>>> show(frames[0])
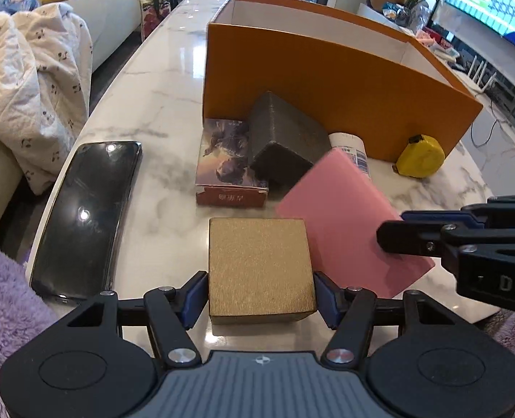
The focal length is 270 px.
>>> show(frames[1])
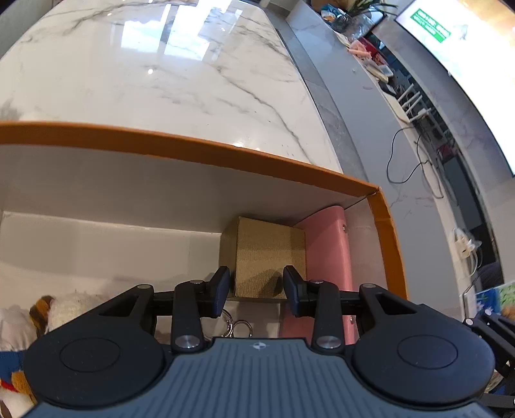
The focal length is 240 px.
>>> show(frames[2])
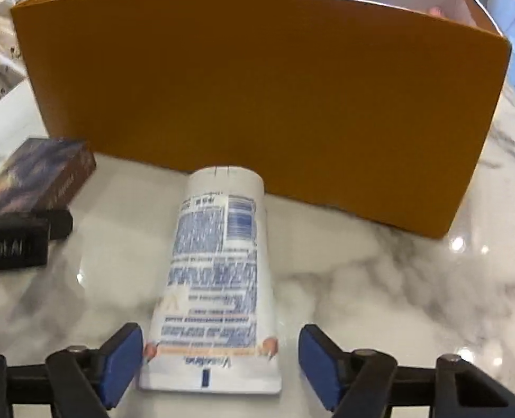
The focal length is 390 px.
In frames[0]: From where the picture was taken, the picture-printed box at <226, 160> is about 8.6 inches away.
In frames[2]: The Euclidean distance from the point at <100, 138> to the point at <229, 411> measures 7.9 inches.
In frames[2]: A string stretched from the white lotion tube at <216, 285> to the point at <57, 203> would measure 4.8 inches.
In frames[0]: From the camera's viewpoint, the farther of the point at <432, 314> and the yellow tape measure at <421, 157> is the yellow tape measure at <421, 157>.
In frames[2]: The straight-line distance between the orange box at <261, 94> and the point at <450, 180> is 4.1 inches.
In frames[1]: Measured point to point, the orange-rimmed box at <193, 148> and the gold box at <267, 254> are 3.9 inches apart.
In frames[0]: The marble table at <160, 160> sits 9.6 inches from the camera.
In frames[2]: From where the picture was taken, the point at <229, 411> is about 5.6 inches away.
